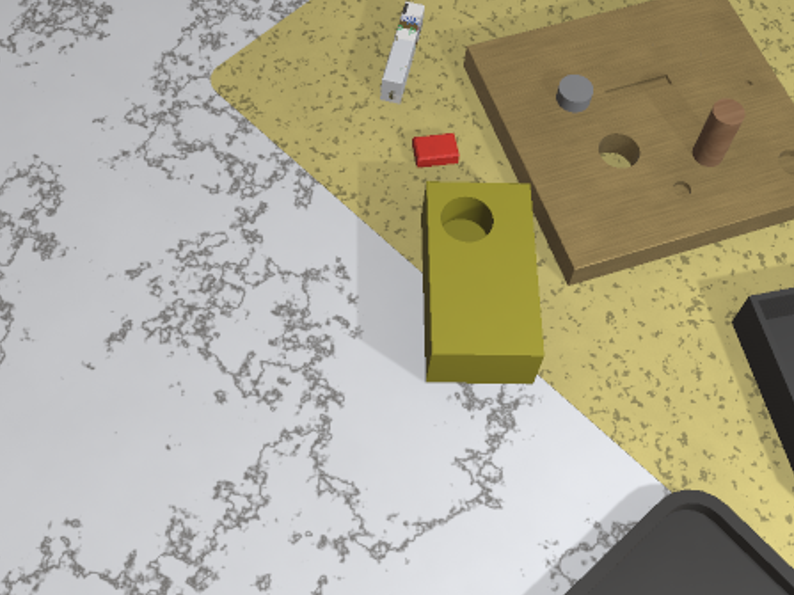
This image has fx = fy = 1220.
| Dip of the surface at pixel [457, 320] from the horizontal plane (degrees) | 0 degrees |
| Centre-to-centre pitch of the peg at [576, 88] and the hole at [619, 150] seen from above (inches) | 2.1 in |
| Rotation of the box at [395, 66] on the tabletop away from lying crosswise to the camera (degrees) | 77 degrees |
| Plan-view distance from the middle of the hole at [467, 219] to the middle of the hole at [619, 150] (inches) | 5.3 in |
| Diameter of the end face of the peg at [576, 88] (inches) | 1.0 in |
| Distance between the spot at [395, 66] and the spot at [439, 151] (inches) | 2.9 in |
